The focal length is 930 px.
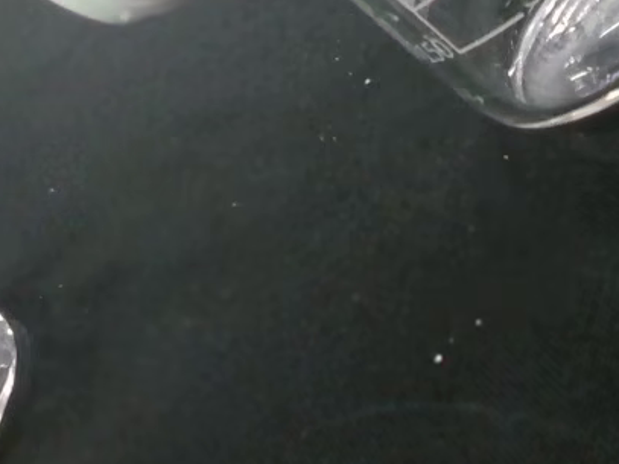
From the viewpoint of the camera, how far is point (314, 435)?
139 mm

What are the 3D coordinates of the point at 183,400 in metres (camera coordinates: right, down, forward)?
(-0.022, 0.030, 0.163)

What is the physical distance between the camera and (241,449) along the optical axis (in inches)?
5.79

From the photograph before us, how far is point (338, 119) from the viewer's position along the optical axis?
0.190 metres

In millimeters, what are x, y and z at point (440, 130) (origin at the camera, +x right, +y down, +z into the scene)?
(23, -18, 167)

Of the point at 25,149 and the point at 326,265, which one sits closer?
the point at 326,265

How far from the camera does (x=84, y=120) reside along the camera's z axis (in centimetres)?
27.6

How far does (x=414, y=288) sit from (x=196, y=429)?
0.044 metres

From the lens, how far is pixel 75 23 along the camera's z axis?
1.130ft

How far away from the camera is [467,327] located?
0.440ft

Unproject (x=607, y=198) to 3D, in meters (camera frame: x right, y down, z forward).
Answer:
(0.042, -0.005, 0.134)

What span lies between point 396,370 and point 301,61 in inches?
3.92

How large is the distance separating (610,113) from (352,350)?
0.054 m

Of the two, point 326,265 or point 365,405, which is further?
point 326,265

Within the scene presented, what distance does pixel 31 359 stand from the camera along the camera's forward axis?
0.205 metres

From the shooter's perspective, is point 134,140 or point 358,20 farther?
point 134,140

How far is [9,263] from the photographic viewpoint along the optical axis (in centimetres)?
24.4

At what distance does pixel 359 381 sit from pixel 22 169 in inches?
6.93

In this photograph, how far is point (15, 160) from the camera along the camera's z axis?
0.290 m

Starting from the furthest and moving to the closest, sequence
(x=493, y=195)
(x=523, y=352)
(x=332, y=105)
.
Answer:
(x=332, y=105), (x=493, y=195), (x=523, y=352)

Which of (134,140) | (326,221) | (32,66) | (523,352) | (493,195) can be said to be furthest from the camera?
(32,66)

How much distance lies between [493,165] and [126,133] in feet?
0.420

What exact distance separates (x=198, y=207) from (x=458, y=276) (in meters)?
0.078
